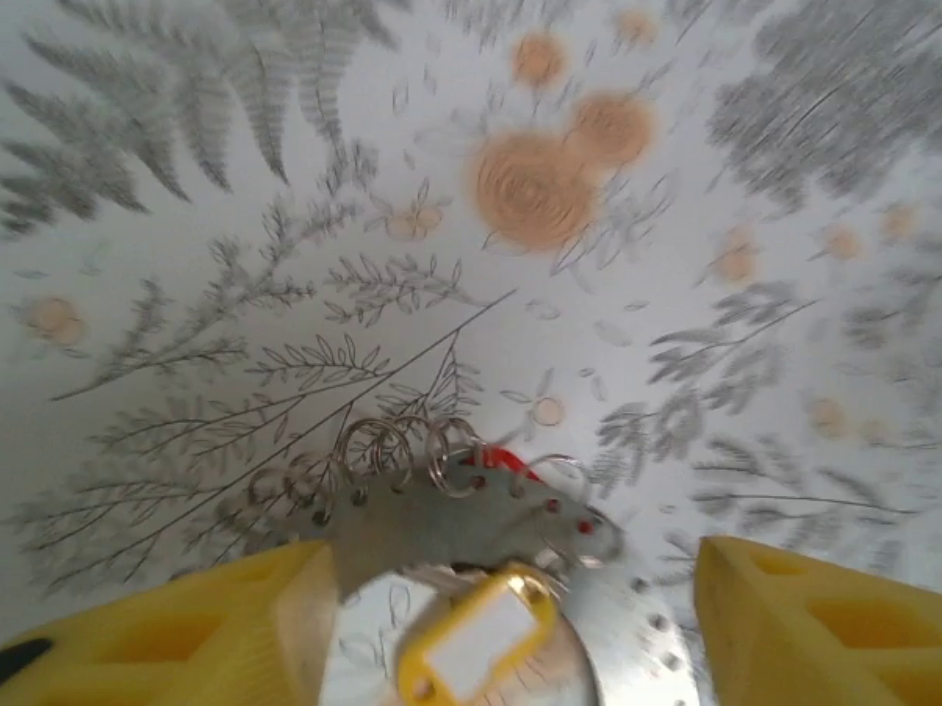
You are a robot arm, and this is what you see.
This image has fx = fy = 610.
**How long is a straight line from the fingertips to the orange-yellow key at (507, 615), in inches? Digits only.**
3.4

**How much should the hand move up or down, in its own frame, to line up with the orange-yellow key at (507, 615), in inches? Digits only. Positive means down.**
2.8

